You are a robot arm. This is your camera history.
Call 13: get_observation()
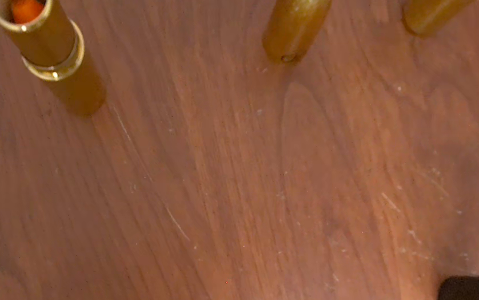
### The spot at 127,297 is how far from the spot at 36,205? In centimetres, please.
Somewhere around 4.9 centimeters.

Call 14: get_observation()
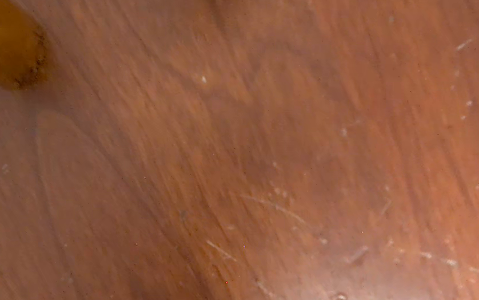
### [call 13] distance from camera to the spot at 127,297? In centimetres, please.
It's 14.3 centimeters away.

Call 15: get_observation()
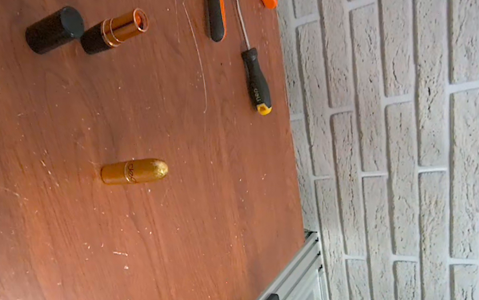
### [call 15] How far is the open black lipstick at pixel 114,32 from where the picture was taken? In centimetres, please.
33.6 centimeters, roughly.

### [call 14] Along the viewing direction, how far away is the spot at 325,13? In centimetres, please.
Depth: 11.6 centimeters.

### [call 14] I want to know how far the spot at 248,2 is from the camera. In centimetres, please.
It's 11.5 centimeters away.

